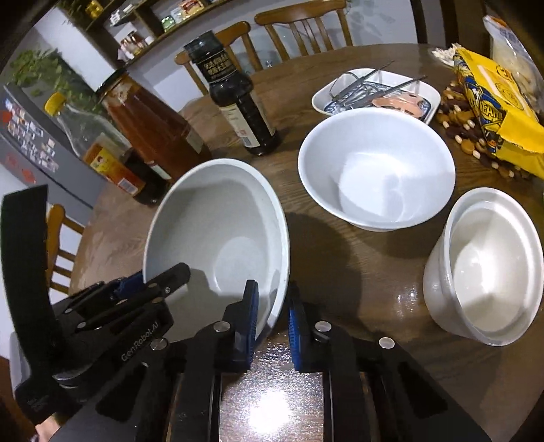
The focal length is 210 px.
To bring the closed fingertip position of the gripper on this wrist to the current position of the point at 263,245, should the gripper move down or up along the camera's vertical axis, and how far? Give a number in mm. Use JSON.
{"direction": "up", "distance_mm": 27}

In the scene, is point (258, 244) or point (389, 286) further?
point (258, 244)

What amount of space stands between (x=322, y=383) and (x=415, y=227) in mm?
138

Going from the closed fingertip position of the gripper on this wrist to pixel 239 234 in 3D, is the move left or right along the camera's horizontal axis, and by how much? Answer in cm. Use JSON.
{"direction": "left", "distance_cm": 2.7}

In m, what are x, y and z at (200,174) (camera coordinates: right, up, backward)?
(-0.055, 0.046, -0.154)

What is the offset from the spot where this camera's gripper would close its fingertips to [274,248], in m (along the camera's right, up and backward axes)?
(0.002, 0.025, -0.024)

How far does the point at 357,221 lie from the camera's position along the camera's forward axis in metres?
0.115

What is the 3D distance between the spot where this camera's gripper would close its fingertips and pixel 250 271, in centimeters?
4.2

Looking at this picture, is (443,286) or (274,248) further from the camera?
(274,248)

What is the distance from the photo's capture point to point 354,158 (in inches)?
6.91

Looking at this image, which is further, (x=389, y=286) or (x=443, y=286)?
(x=389, y=286)

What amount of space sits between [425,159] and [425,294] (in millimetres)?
103

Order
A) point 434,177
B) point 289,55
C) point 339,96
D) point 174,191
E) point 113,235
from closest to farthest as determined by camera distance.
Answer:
point 434,177 → point 174,191 → point 339,96 → point 113,235 → point 289,55

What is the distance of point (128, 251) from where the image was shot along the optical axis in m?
0.279

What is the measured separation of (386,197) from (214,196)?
144mm

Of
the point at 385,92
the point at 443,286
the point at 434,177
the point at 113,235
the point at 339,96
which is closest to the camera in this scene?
the point at 443,286

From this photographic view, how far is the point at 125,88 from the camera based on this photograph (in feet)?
0.462

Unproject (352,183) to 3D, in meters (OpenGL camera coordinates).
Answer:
(0.073, 0.044, -0.173)

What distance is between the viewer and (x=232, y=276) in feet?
0.571

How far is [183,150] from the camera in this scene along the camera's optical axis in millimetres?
218

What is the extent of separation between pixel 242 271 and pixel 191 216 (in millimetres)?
66

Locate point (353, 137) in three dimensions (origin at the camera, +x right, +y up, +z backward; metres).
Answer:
(0.074, 0.085, -0.164)

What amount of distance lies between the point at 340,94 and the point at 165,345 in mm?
296

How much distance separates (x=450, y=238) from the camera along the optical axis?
74mm

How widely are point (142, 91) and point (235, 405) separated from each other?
318mm

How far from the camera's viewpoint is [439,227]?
12.9 cm

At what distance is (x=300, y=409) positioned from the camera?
11.3 cm
